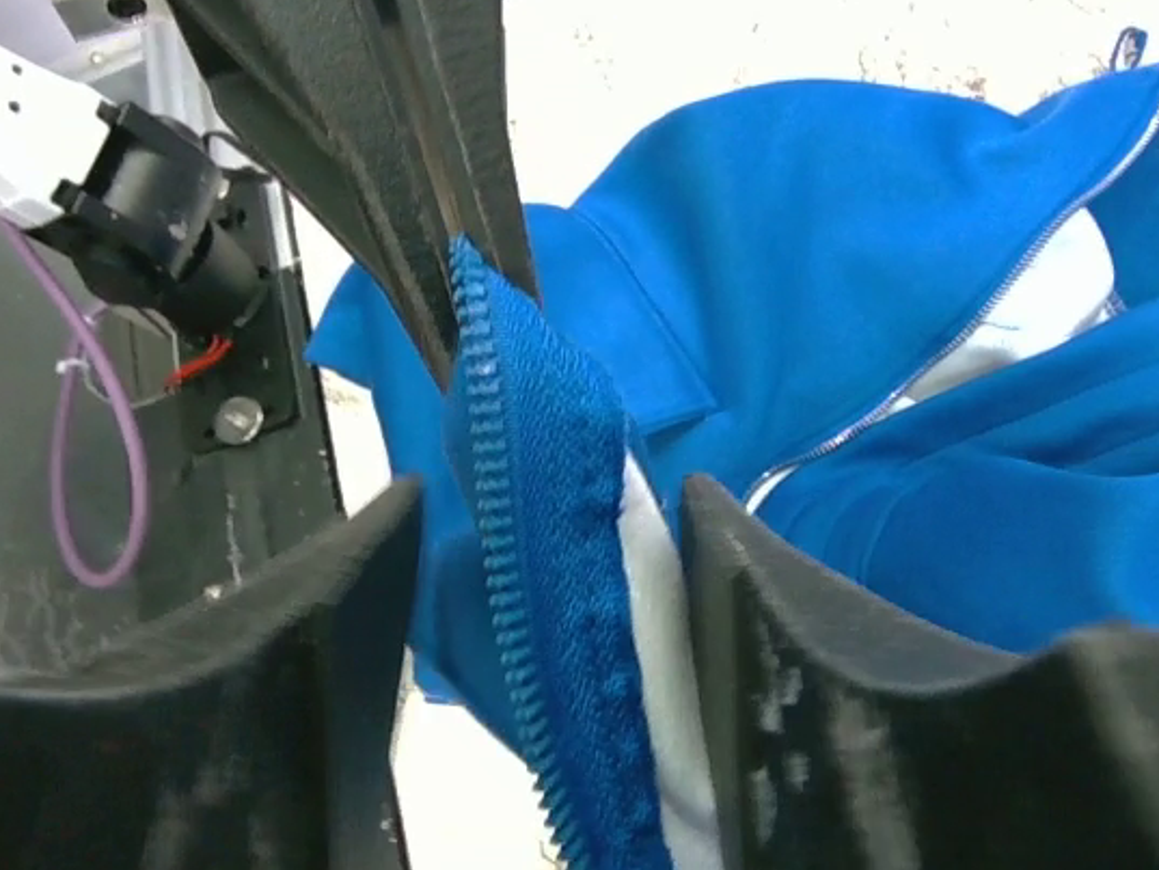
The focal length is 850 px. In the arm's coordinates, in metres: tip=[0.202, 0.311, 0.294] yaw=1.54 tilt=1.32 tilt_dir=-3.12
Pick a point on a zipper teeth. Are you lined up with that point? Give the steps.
Zipper teeth: at (860, 426)
Where the gripper would land if lowered vertically: (552, 494)
Error right in the picture ~ 0.088 m
Error up in the picture ~ 0.097 m
Picture right, in the arm's axes = (cos(yaw), sin(yaw)) = (cos(1.54), sin(1.54)) = (0.031, 1.000)
Picture up, in the arm's axes = (-sin(yaw), cos(yaw)) = (-1.000, 0.031)
Move = error right * picture right + error up * picture up = 0.088 * (0.031, 1.000) + 0.097 * (-1.000, 0.031) = (-0.094, 0.091) m
Goal = tip + move = (0.202, 0.311) + (-0.094, 0.091) = (0.108, 0.402) m
Length of the move = sqrt((-0.094)**2 + 0.091**2) = 0.131 m
Lined up (within 0.02 m)? 0.131 >= 0.02, so no
